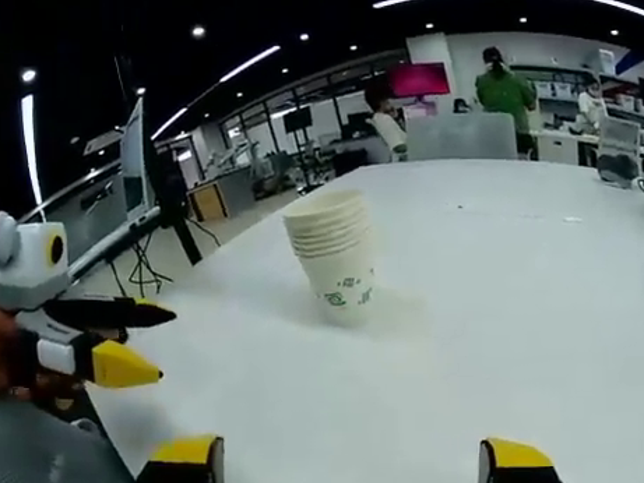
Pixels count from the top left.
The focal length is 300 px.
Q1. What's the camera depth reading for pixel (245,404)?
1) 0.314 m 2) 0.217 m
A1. 2) 0.217 m

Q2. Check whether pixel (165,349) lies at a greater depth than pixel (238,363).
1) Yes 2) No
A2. 1) Yes

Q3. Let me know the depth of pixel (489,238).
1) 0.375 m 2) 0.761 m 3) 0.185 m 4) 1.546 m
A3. 1) 0.375 m

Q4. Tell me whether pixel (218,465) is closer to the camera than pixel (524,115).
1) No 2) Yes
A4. 2) Yes

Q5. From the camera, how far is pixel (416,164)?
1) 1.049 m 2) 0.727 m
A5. 1) 1.049 m

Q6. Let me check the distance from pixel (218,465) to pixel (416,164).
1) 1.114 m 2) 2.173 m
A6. 1) 1.114 m

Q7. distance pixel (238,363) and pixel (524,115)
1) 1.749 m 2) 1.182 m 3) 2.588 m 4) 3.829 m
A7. 3) 2.588 m

